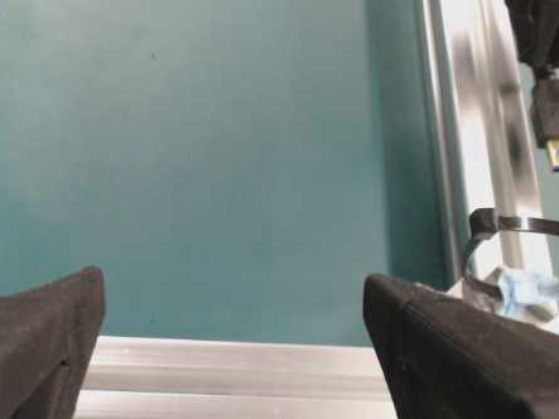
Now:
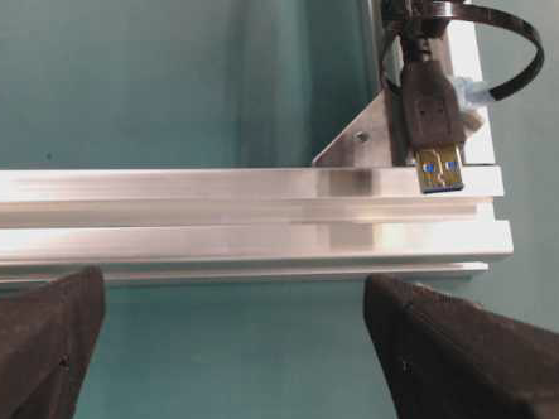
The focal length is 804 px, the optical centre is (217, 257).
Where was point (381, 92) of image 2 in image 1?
[460, 280]
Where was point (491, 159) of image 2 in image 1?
out of view
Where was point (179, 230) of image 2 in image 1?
[273, 401]
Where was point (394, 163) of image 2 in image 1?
hidden
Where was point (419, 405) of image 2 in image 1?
on the gripper
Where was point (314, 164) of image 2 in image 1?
hidden
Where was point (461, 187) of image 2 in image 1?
hidden
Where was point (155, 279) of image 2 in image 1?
out of view
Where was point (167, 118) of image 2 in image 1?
[259, 291]
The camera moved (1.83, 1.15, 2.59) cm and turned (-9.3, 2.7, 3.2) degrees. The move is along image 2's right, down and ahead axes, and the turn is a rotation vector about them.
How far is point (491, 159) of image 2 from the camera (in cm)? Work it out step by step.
Match in image 1: out of view, so can't triangulate
Estimated depth ≈ 25.8 cm
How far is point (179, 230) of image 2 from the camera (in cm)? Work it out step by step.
Match in image 1: (273, 401)
Lens distortion: small
With the camera's turn undone = (273, 401) rotated by (9.3, -2.7, -3.2) degrees = (239, 267)
Shift in x = 239 - 179 = 60 px
Pixels from centre = 239 - 217 = 22 px
Depth = (focal length · move right - pixels from centre · move ahead) / shift = (804 · 1.83 - 22 · 2.59) / 60 = (1471.32 - 56.98) / 60 = 1414.34 / 60 = 23.6 cm
